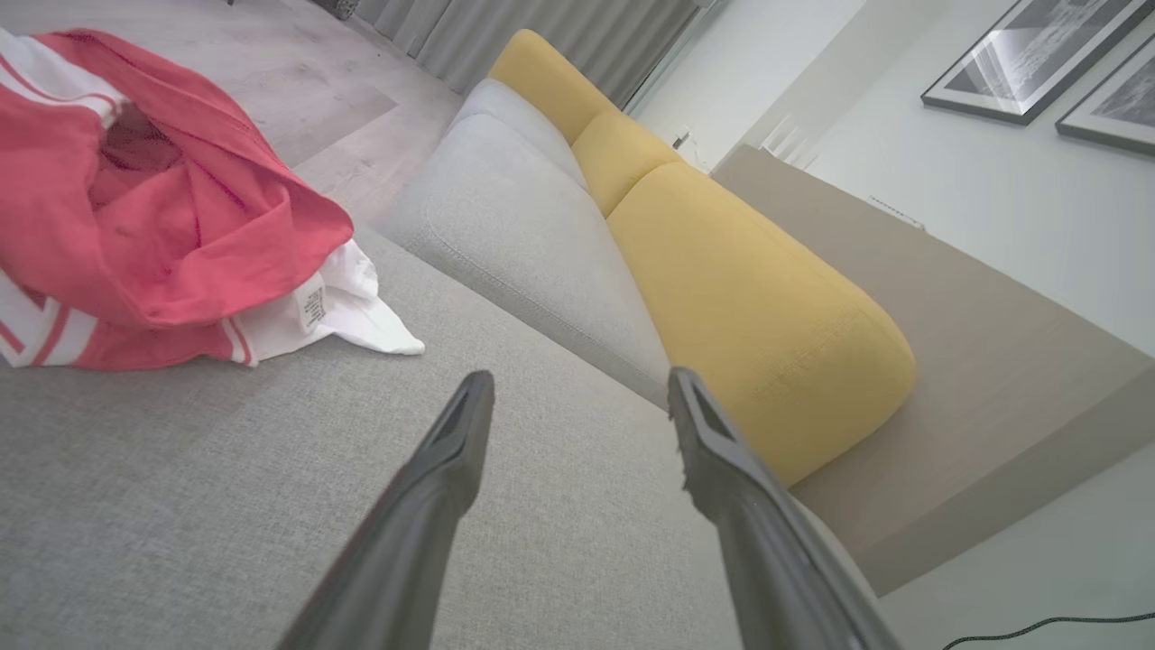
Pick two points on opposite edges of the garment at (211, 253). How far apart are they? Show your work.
True span ≈ 13.3 cm
Edge pixels: (211, 83), (211, 356)
Span in the image = 356 - 83 = 273 px
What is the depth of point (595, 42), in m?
3.272
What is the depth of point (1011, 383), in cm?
74.0
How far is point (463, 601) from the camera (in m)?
0.221
